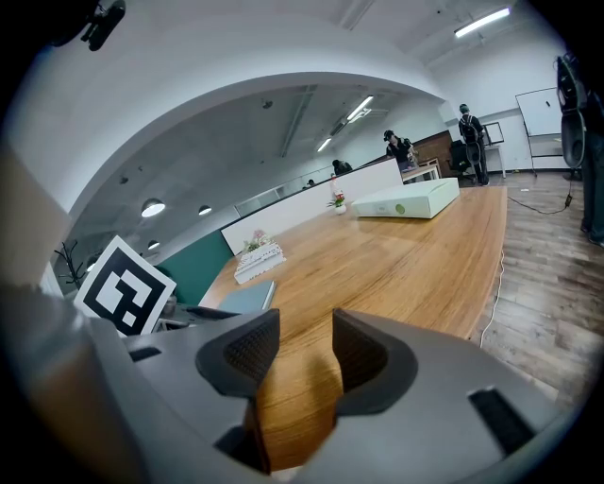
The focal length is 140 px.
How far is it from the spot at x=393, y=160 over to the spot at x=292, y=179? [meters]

4.662

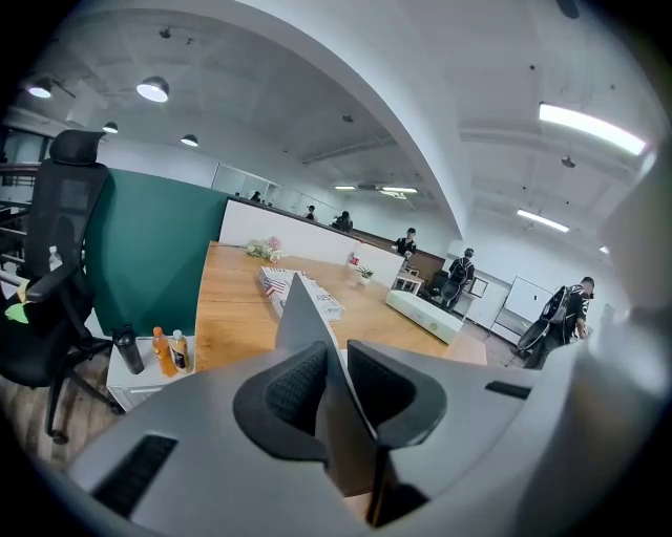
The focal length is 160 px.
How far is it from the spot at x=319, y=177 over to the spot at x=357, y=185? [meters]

1.404

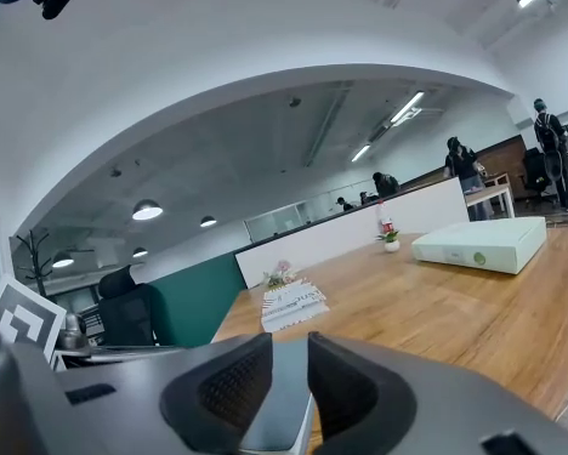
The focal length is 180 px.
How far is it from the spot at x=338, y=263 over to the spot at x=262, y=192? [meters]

4.930

